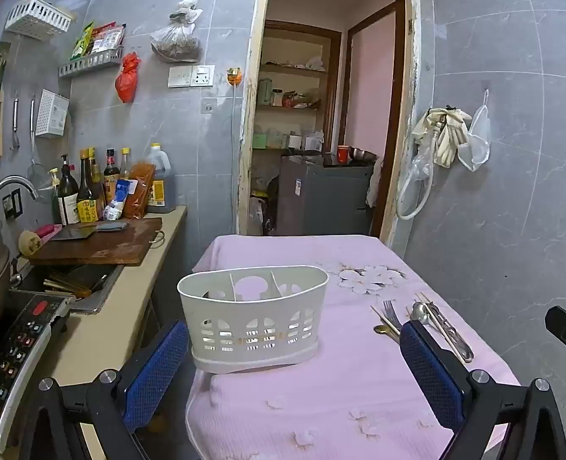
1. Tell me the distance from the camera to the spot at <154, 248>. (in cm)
60.9 cm
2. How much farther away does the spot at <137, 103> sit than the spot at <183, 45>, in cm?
10.8 cm
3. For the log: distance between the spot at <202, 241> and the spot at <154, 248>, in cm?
42.1 cm
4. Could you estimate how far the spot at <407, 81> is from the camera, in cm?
97.0 cm
